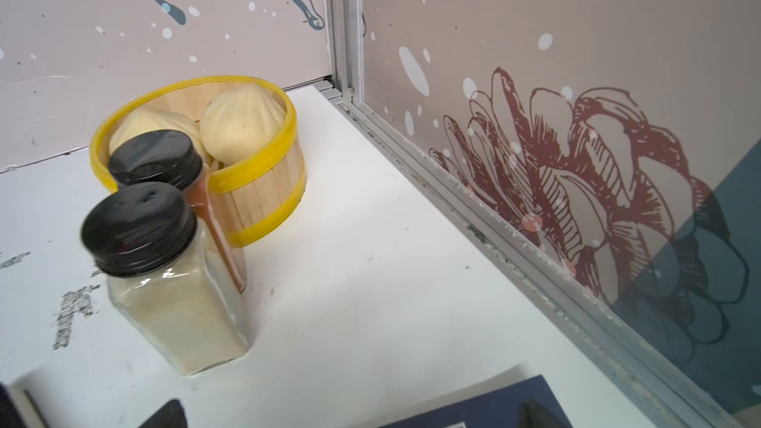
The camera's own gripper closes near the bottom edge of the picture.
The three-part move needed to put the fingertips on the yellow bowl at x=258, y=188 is 72 mm to the left, 2 mm up and 170 mm forward.
